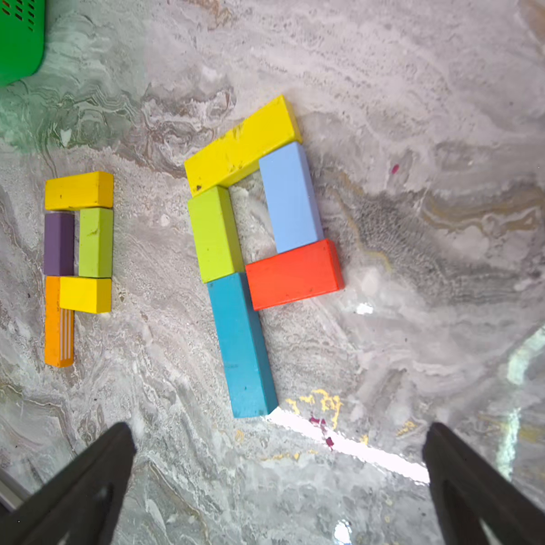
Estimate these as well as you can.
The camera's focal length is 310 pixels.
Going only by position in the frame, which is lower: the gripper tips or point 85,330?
The gripper tips are lower in the frame.
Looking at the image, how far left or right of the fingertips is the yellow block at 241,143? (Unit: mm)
Roughly 24 millimetres left for the yellow block at 241,143.
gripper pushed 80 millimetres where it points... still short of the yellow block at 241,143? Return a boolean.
True
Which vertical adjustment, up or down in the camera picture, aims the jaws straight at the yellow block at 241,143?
Up, in the camera frame.
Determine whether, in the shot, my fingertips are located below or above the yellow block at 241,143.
The fingertips appear below the yellow block at 241,143 in the shot.
